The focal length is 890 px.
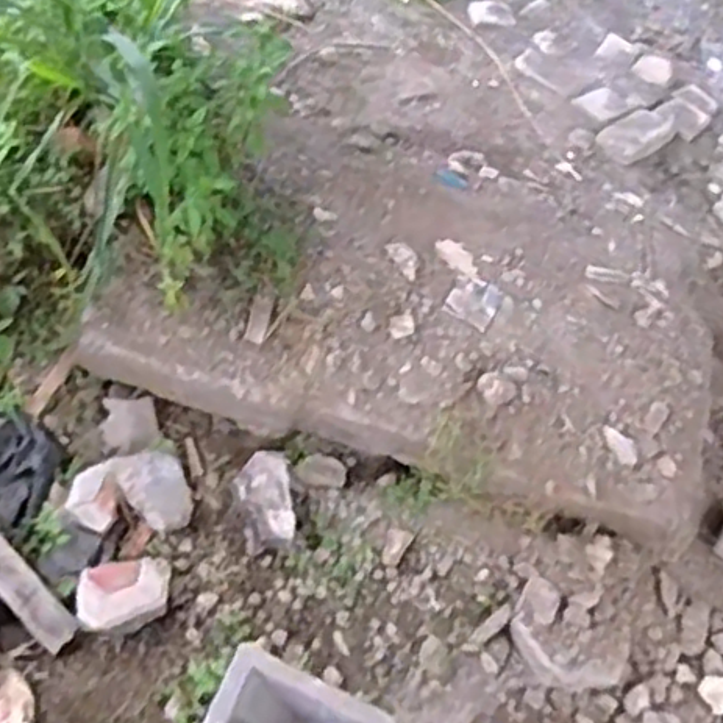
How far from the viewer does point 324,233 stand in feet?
5.531

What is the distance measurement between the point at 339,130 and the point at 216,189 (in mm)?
582

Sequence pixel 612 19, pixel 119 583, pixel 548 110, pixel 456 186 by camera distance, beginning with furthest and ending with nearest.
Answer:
pixel 612 19 > pixel 548 110 > pixel 456 186 > pixel 119 583

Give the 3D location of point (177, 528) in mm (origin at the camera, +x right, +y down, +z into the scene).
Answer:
(-340, 304, 1668)

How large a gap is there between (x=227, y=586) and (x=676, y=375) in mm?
941

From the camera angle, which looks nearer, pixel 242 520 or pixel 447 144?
pixel 242 520

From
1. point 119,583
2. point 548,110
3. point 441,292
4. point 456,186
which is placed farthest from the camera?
point 548,110

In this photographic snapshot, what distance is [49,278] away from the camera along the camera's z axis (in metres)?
1.631

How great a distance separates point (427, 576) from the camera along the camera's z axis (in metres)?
1.716

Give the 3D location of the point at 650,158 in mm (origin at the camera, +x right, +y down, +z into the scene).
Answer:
(709, -500, 2176)

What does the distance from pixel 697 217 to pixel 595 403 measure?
0.662 metres

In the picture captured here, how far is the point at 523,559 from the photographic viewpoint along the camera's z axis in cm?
172.5

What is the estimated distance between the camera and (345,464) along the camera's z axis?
177.3 cm

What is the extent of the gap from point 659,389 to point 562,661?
20.77 inches

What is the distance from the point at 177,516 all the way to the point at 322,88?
3.596 feet

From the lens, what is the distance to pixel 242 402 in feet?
5.218

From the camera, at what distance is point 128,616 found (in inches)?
60.74

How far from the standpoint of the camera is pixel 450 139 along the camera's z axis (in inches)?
81.52

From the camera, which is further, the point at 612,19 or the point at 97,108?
the point at 612,19

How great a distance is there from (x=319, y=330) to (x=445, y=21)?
51.46 inches

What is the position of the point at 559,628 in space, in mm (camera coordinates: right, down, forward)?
(345, 462, 1632)

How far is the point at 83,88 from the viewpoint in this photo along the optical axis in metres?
1.599

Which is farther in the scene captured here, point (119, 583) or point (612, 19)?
point (612, 19)
